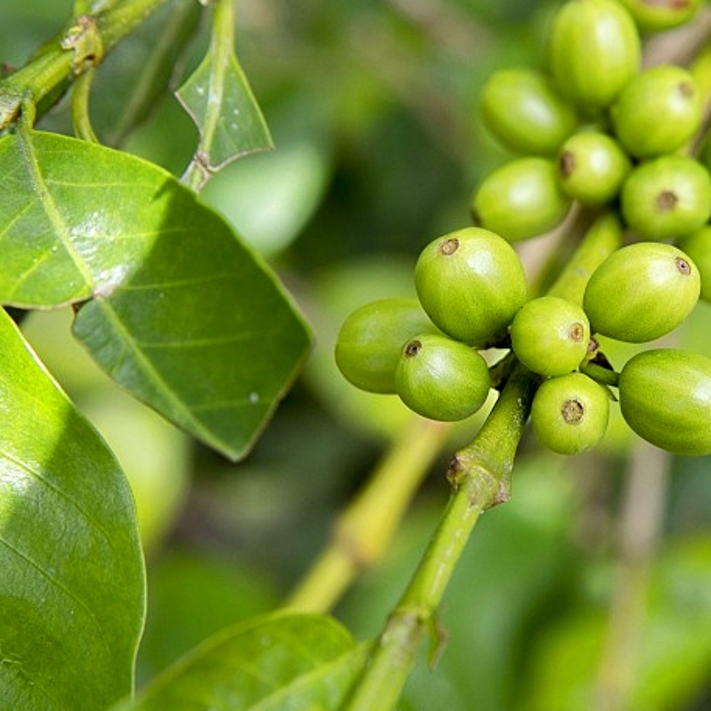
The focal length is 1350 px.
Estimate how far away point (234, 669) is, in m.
0.130
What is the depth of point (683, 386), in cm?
14.1
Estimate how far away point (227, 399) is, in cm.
15.2
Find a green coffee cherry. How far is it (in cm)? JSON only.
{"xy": [682, 402], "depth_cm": 14.1}
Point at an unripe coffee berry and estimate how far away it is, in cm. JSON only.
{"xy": [470, 283], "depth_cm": 14.2}
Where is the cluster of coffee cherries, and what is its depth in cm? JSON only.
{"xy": [546, 344], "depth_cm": 13.8}
